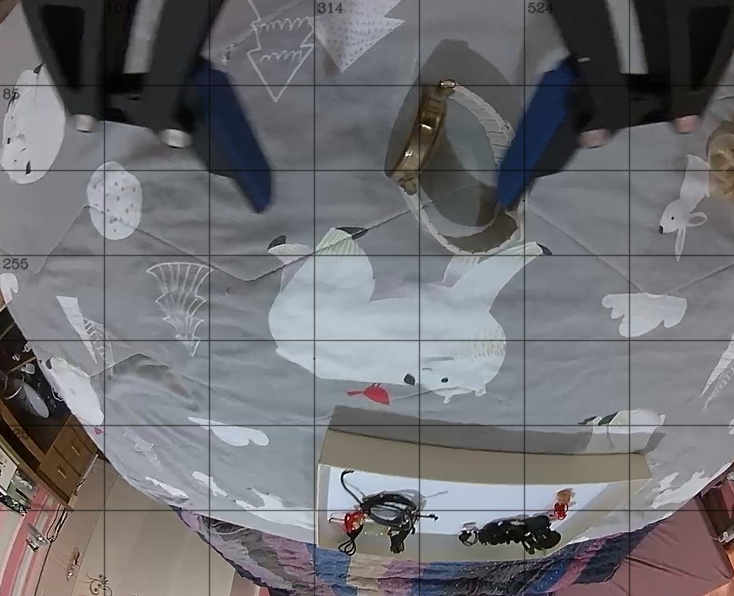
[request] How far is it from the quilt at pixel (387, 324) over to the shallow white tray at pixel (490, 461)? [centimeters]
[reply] 15.3cm.
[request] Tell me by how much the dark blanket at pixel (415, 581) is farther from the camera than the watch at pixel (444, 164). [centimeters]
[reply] 109.3cm.
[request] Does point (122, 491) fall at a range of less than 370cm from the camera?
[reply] Yep.
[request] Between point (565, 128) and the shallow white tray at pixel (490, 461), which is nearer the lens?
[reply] Point (565, 128).
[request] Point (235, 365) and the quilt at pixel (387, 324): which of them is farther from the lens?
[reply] Point (235, 365).
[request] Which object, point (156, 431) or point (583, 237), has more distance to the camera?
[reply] Point (156, 431).
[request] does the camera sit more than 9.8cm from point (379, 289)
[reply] Yep.
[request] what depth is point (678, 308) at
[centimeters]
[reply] 17.1cm.
